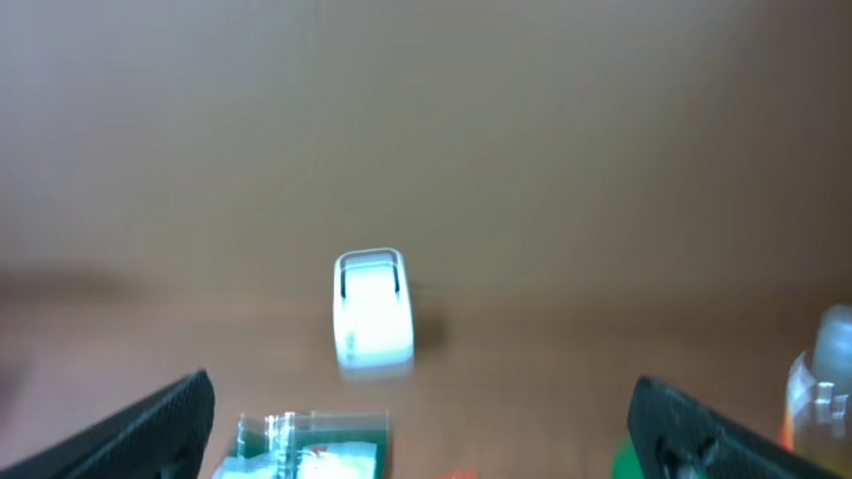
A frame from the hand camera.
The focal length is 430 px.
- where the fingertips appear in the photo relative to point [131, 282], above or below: below
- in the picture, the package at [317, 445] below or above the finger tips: below
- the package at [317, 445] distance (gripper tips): 32.1 centimeters
